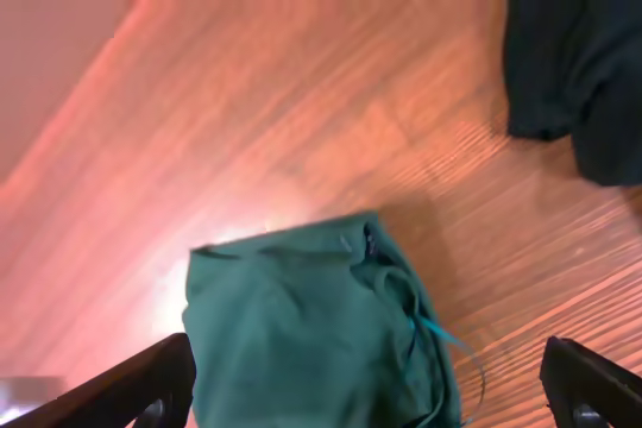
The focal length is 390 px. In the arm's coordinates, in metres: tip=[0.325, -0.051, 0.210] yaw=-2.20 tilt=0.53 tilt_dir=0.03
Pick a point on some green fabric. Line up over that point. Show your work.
Green fabric: at (307, 299)
Going straight down, the gripper lands at: (473, 254)
Error right in the image ≈ -0.139 m
Error up in the image ≈ -0.045 m
Image right, in the arm's axes = (cos(yaw), sin(yaw)) = (cos(-2.20), sin(-2.20)) = (-0.589, -0.808)
Image up, in the arm's axes = (-sin(yaw), cos(yaw)) = (0.808, -0.589)
Move = error right · image right + error up · image up = -0.139 · (-0.589, -0.808) + (-0.045) · (0.808, -0.589) = (0.046, 0.139) m
Target = tip + move = (0.325, -0.051) + (0.046, 0.139) = (0.371, 0.088) m
Length of the move = √(0.046² + 0.139²) = 0.146 m
Lined up before the move (within 0.02 m)? 0.146 ≥ 0.02, so no
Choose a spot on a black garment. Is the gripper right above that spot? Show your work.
Black garment: at (620, 63)
Going straight down, the gripper lands at: (473, 254)
Error right in the image ≈ 0.080 m
Error up in the image ≈ 0.110 m
Image right, in the arm's axes = (cos(yaw), sin(yaw)) = (cos(-2.20), sin(-2.20)) = (-0.589, -0.808)
Image up, in the arm's axes = (-sin(yaw), cos(yaw)) = (0.808, -0.589)
Move = error right · image right + error up · image up = 0.080 · (-0.589, -0.808) + 0.110 · (0.808, -0.589) = (0.042, -0.129) m
Target = tip + move = (0.325, -0.051) + (0.042, -0.129) = (0.367, -0.180) m
Length of the move = √(0.042² + (-0.129)²) = 0.136 m
Lined up (within 0.02 m)? 0.136 ≥ 0.02, so no
